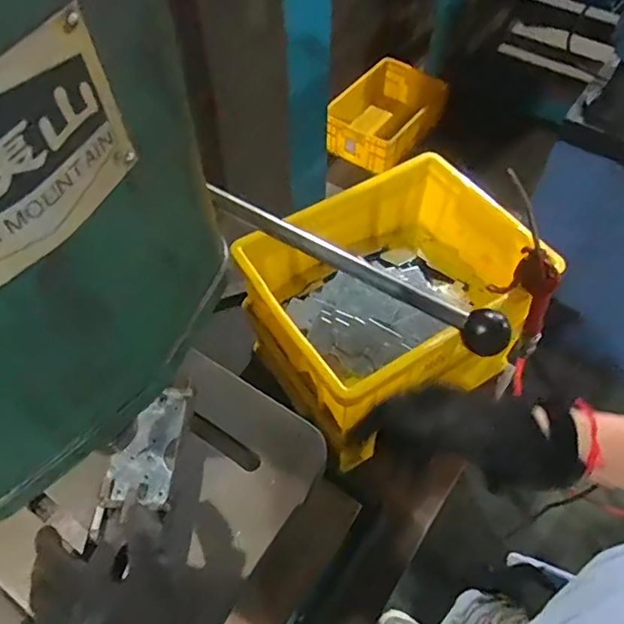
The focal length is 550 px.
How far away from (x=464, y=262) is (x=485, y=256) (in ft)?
0.129

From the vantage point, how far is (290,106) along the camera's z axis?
1.135m

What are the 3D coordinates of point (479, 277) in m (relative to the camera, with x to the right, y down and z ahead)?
(0.243, -0.050, 0.796)

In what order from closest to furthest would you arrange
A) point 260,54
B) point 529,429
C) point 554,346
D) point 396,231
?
point 529,429 → point 396,231 → point 260,54 → point 554,346

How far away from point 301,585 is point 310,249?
1.681 feet

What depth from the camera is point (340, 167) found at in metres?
2.465

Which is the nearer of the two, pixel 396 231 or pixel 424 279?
pixel 424 279

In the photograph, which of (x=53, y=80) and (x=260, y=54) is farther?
(x=260, y=54)

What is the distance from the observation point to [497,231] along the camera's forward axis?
0.747 metres

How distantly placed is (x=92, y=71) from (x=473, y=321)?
0.270m

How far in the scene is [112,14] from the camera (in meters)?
1.162

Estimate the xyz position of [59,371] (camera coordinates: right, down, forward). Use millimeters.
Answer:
(-87, 21, 189)

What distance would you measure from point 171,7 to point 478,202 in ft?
2.664

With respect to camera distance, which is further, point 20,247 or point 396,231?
point 396,231

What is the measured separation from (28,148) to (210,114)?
1.214m

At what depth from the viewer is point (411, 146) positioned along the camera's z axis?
2.552 metres

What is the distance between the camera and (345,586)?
702 millimetres

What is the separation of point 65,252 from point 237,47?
108.3cm

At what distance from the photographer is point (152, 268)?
20.6cm

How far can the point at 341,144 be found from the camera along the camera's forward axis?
2.214 metres

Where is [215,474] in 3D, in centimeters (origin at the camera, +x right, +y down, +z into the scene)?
(-8.5, 14.3, 48.1)

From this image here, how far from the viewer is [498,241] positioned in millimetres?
751

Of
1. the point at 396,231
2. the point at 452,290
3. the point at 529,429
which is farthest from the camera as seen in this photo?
the point at 396,231
